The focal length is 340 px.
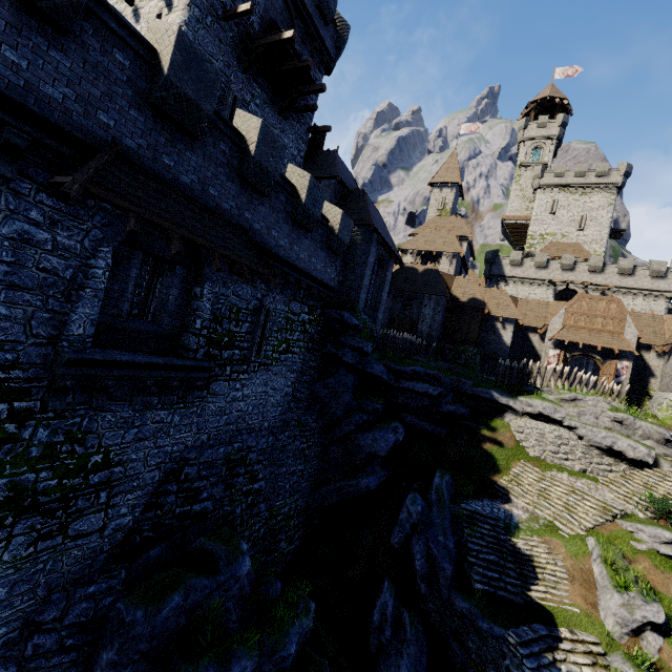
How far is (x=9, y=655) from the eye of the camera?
25.2 ft

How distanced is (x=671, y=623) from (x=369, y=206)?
941 inches

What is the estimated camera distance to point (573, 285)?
43156 mm

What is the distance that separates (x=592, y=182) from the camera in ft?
157

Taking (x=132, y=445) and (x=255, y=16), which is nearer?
(x=132, y=445)

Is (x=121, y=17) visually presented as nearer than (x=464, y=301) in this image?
Yes

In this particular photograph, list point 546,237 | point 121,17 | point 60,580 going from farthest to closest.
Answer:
point 546,237, point 60,580, point 121,17

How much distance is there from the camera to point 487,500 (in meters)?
19.5

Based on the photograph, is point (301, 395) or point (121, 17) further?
point (301, 395)

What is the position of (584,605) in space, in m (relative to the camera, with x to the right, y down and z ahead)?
(10.44, 11.32, 14.12)

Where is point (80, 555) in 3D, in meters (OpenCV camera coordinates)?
(-6.65, 5.72, 8.73)

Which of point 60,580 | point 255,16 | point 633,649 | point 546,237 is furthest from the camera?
point 546,237

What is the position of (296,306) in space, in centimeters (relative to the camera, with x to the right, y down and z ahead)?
(-180, -137, 1534)

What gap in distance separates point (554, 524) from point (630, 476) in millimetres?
7738

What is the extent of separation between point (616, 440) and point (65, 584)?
27.7 m

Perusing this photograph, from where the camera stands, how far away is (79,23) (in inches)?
253

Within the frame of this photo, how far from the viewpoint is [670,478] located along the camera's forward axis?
766 inches

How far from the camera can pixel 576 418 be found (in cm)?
2272

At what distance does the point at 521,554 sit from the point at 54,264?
21.3 meters

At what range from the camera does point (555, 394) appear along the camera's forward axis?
24062 mm

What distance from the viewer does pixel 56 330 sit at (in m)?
7.35

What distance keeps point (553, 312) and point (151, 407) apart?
36961 millimetres

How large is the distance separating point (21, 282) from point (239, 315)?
6.21 m
